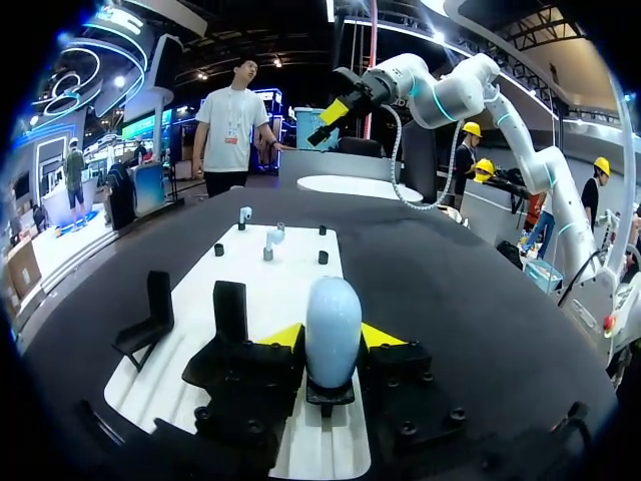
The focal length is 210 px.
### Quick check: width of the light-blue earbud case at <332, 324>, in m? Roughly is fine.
approx. 0.02 m

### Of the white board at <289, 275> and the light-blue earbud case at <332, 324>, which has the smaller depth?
the light-blue earbud case

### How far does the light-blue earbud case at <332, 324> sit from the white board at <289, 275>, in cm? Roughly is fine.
approx. 13 cm

